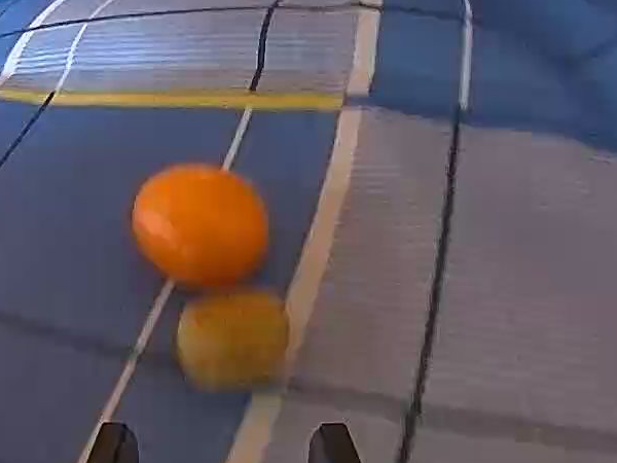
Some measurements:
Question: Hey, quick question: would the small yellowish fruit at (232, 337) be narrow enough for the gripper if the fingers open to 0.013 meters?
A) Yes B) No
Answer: B)

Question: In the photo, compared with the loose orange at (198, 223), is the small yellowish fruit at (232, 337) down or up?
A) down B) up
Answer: A)

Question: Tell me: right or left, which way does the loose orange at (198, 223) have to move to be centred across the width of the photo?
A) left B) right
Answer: B)

